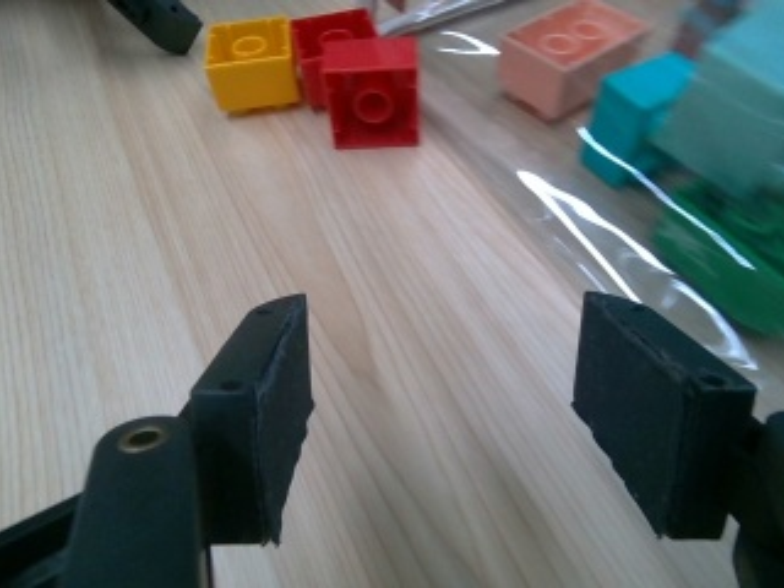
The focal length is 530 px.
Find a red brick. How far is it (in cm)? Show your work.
Location: (371, 74)
Opposite edges: (368, 40), (368, 148)
Span in pixels = 148 - 40 = 108 px
Actual span: about 3.5 cm
Distance = focal length * actual span / span in pixels = 530 * 3.5 / 108 = 17.2 cm
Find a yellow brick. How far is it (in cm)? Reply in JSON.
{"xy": [251, 60], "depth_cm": 19.1}
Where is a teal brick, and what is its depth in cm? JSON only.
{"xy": [643, 116], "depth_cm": 15.3}
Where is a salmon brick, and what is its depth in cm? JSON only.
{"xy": [572, 55], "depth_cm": 18.6}
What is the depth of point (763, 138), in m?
0.12
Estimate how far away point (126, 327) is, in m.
0.15
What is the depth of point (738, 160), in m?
0.13
